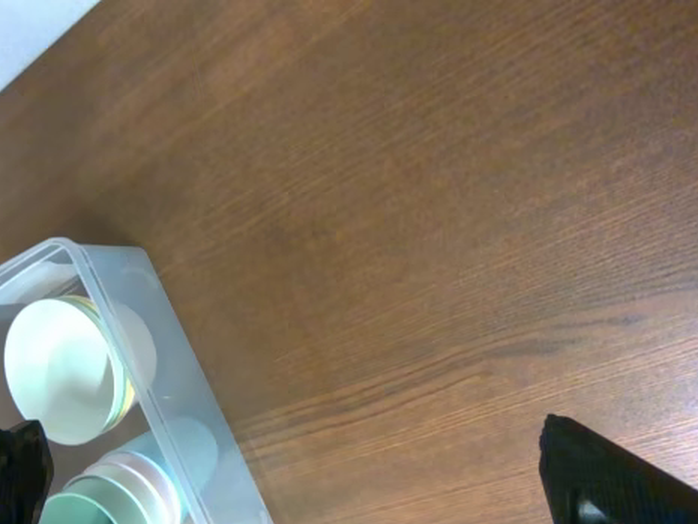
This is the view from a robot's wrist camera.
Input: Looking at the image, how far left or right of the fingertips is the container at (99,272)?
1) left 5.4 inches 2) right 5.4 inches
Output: 1
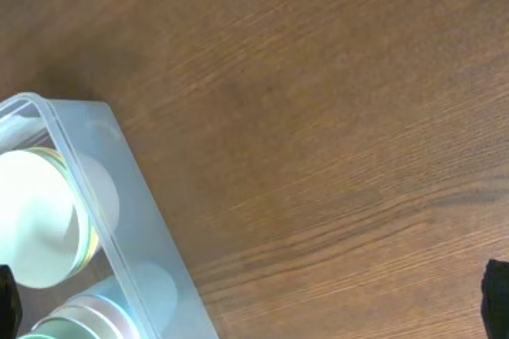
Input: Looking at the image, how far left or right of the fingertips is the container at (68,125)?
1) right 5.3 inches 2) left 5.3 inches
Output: 2
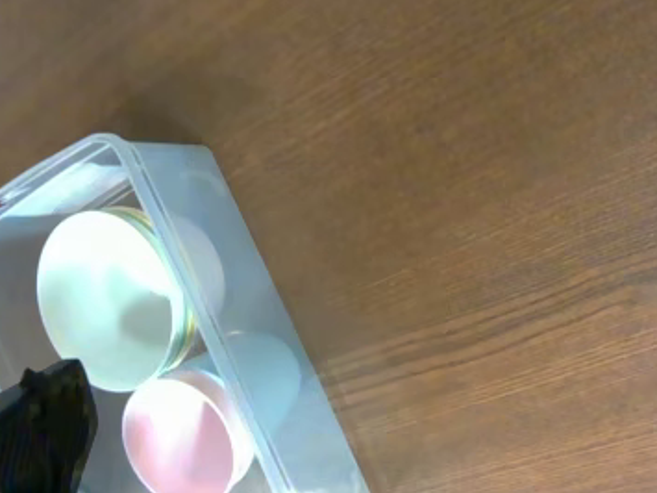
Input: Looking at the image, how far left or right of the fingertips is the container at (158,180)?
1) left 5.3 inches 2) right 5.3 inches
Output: 1
